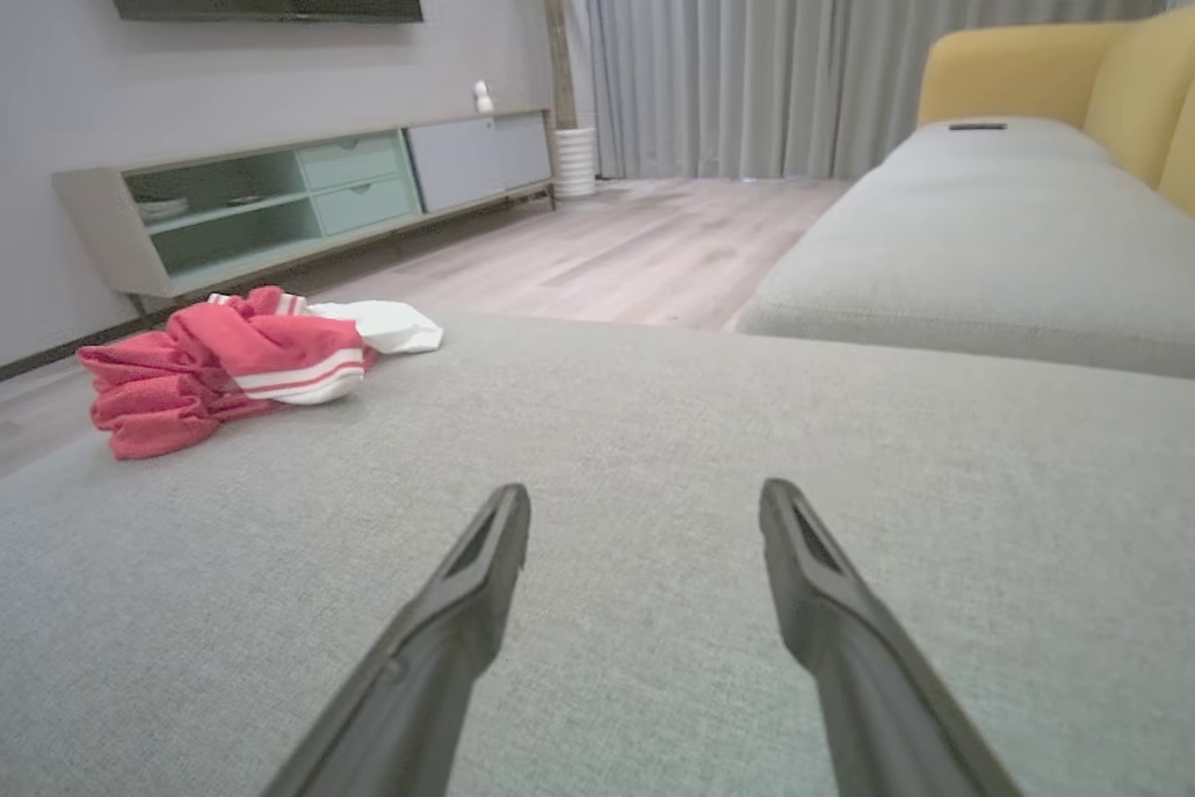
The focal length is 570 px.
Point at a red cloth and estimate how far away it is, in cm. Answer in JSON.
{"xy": [168, 389], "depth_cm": 35.2}
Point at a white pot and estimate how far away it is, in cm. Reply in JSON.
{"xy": [571, 139], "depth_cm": 324.6}
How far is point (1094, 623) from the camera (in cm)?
18.8
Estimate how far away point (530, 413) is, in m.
0.344
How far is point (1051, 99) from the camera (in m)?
2.144
